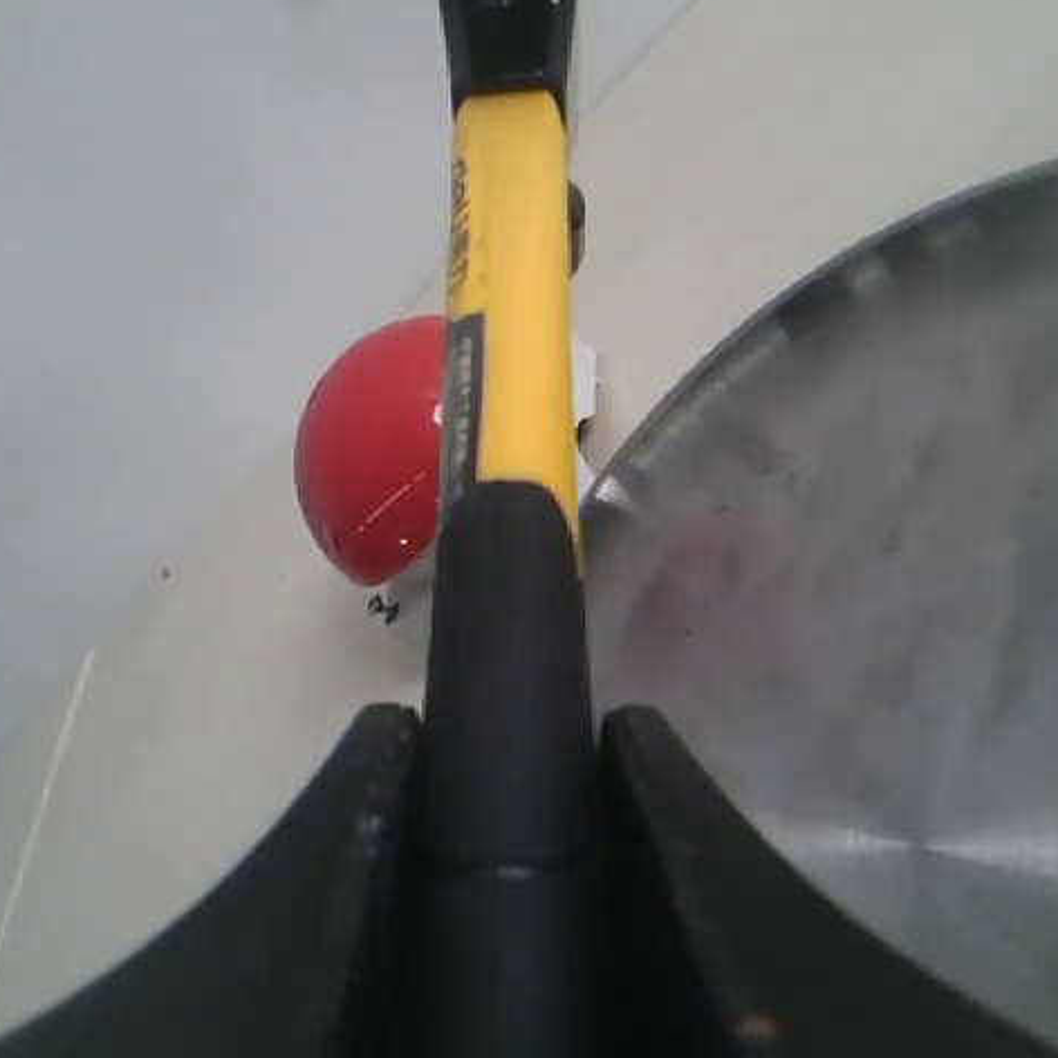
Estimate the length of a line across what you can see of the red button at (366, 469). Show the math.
Real size ≈ 8.0 cm
Endpoints: (361, 585), (373, 332)
Size in pixels = √((373 − 361)² + (585 − 332)²) = 253 px
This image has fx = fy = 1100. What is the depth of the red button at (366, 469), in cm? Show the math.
Depth = focal length × real size ÷ size in pixels = 1100 × 8.0 ÷ 253 = 34.8 cm
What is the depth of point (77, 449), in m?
0.651
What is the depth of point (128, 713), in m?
0.662
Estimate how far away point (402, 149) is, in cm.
49.3
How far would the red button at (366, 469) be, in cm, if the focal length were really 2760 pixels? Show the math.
Depth = focal length × real size ÷ size in pixels = 2760 × 8.0 ÷ 253 = 87.3 cm
